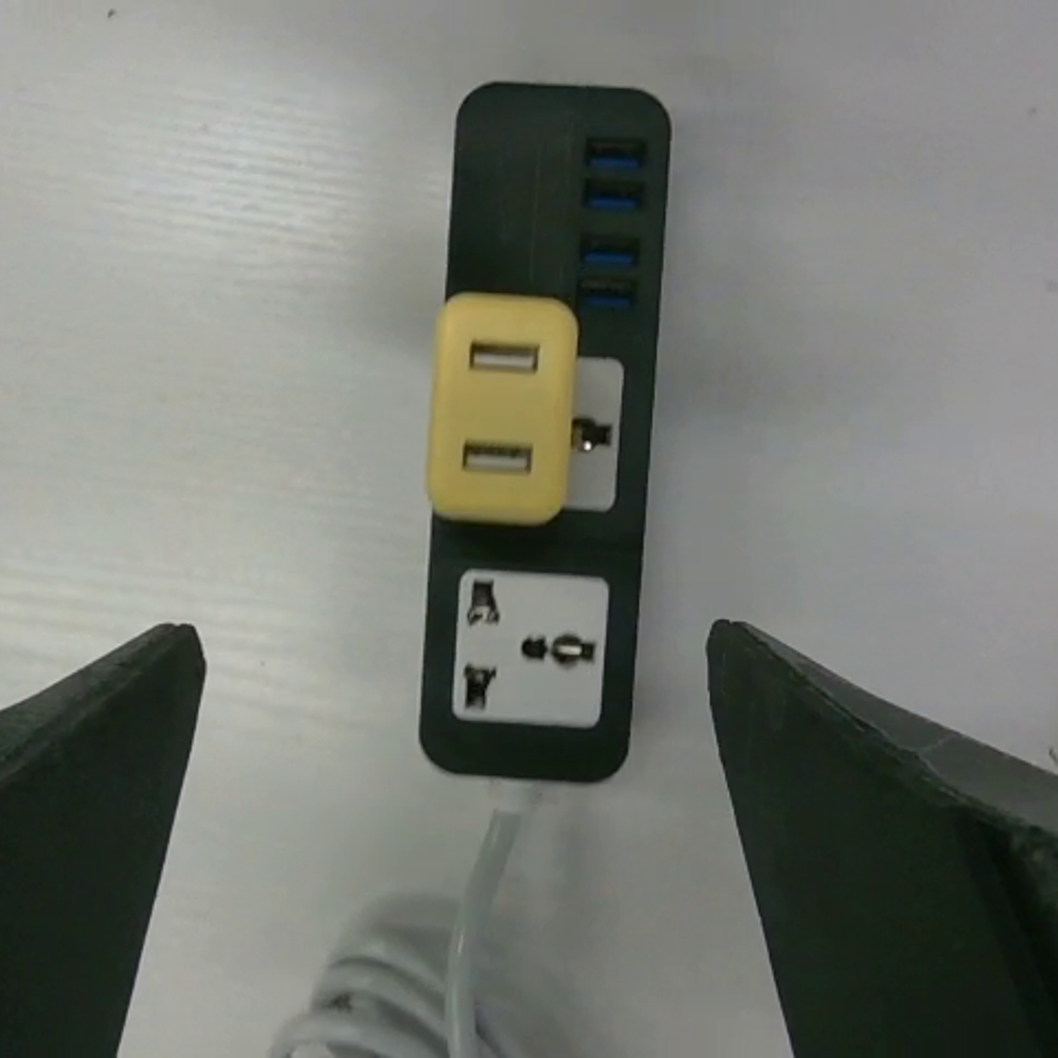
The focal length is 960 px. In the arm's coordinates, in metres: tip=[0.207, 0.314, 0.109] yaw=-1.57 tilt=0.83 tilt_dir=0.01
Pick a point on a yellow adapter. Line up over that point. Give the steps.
Yellow adapter: pixel (505, 336)
Spot straight below the gripper: (454, 589)
Error right in the image ≈ 0.010 m
Error up in the image ≈ 0.050 m
Image right, in the arm's axes = (cos(yaw), sin(yaw)) = (cos(-1.57), sin(-1.57)) = (0.001, -1.000)
Image up, in the arm's axes = (-sin(yaw), cos(yaw)) = (1.000, 0.001)
Move = error right × image right + error up × image up = 0.010 × (0.001, -1.000) + 0.050 × (1.000, 0.001) = (0.050, -0.010) m
New position = tip + move = (0.207, 0.314) + (0.050, -0.010) = (0.257, 0.304) m
Length of the move = √(0.050² + (-0.010)²) = 0.051 m
Lined up before moving (within 0.02 m)? 0.051 ≥ 0.02, so no
